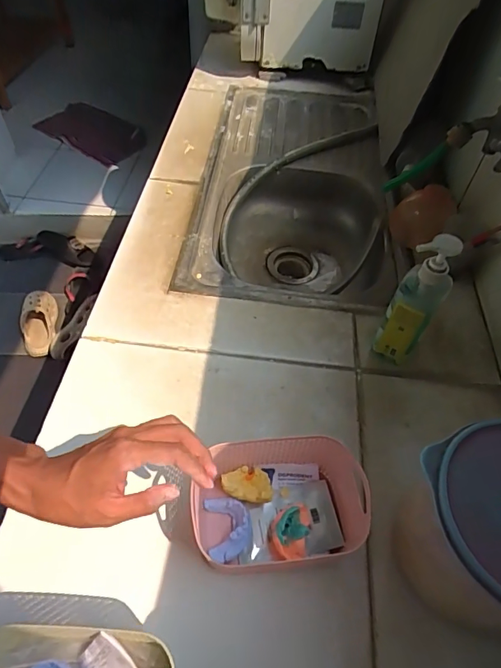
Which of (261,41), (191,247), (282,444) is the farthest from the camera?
(261,41)

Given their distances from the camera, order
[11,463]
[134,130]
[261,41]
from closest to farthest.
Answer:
[11,463]
[261,41]
[134,130]

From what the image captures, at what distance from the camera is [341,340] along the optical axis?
65.0 centimetres

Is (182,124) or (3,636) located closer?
(3,636)

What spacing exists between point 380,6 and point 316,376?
3.232 feet

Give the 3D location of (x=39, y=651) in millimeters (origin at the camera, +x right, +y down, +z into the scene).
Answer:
(-190, 287, 396)

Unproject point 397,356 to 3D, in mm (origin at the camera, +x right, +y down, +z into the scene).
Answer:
(206, 32, 614)

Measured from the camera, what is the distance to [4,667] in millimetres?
379

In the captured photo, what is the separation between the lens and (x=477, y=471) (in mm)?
392

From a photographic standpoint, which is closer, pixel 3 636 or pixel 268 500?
pixel 3 636

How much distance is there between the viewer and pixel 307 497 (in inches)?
19.86

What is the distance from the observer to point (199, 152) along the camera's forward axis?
93.6 centimetres

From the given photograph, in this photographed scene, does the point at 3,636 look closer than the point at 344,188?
Yes

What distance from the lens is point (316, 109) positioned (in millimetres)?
1143

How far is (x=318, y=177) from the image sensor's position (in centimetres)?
96.3

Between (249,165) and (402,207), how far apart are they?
33.6cm

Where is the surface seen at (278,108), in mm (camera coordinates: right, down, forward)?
(68, -543, 1059)

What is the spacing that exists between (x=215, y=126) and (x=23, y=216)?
1263mm

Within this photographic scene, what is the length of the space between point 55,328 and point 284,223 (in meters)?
1.000

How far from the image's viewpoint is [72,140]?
2.349 m

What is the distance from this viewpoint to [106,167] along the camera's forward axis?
2.144m

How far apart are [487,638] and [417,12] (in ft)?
4.006

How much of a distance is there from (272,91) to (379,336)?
2.849 ft
